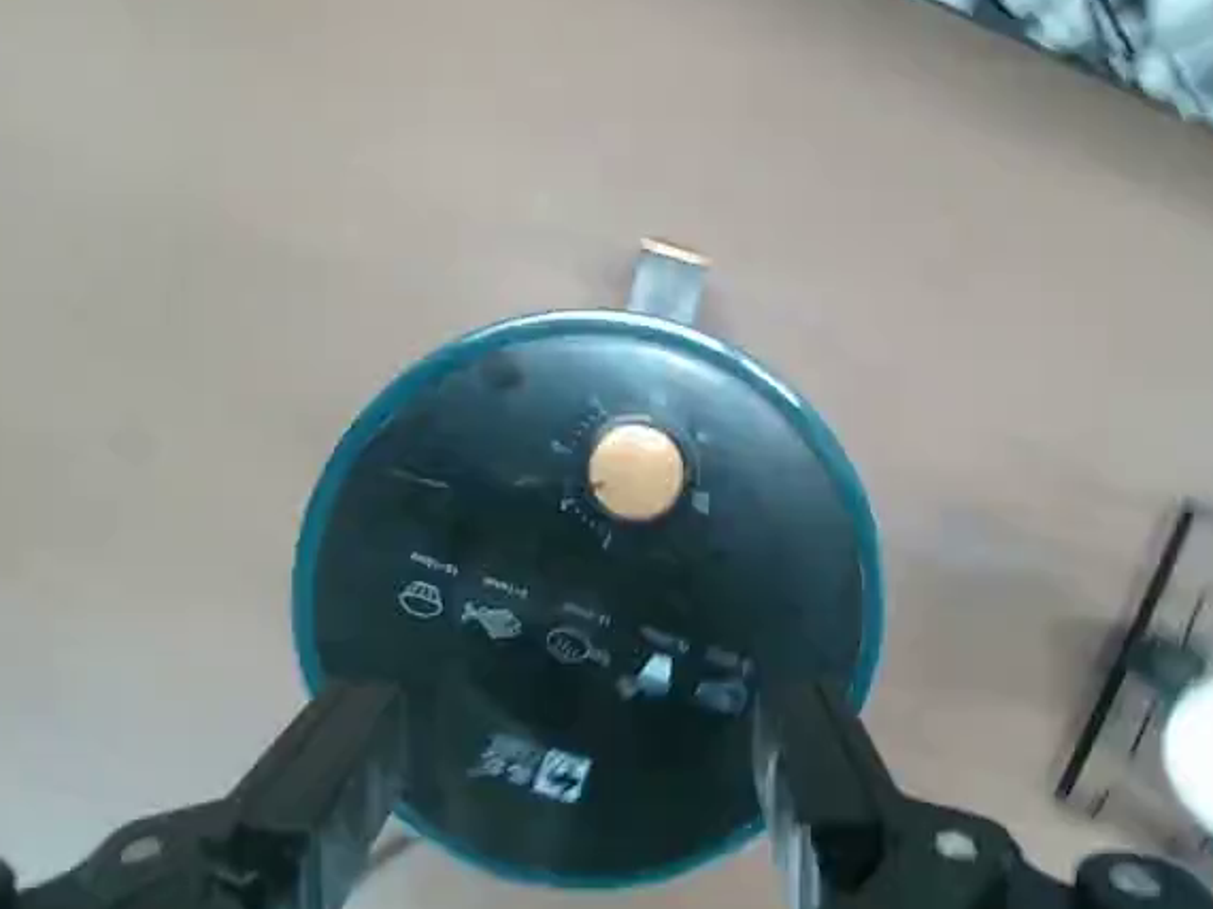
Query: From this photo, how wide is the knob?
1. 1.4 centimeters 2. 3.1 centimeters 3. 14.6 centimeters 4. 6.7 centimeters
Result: 2
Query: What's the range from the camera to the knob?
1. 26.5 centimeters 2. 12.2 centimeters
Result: 1
